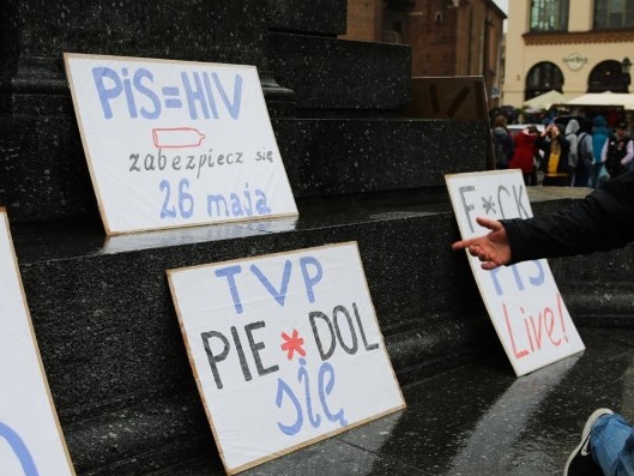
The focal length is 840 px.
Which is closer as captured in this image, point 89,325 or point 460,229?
point 89,325

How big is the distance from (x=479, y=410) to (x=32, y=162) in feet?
6.70

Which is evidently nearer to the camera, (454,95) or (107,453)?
(107,453)

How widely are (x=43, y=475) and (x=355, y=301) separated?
149 cm

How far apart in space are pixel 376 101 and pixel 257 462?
10.6ft

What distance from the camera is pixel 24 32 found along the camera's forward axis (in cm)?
338

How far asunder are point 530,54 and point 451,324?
1568 inches

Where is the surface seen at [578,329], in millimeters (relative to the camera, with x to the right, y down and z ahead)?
(1533, 535, 4911)

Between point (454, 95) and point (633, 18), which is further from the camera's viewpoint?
point (633, 18)

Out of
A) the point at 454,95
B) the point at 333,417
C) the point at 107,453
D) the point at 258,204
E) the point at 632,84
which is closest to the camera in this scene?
the point at 107,453

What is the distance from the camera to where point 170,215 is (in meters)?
3.33

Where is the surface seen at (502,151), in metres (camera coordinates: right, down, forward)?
(3.35, -1.56, 15.12)

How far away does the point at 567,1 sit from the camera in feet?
133

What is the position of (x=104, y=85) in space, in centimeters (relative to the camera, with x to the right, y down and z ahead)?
(-86, -62, 340)

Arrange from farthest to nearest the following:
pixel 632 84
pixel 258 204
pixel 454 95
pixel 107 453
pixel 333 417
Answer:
pixel 632 84 → pixel 454 95 → pixel 258 204 → pixel 333 417 → pixel 107 453

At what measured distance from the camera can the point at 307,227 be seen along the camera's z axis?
337 centimetres

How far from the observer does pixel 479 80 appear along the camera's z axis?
6305mm

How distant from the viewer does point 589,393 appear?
376 centimetres

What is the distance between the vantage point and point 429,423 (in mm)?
3263

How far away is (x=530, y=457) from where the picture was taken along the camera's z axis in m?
3.01

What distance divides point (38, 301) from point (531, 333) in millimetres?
2592

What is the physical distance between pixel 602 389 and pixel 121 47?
8.72 ft

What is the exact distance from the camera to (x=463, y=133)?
5178 mm
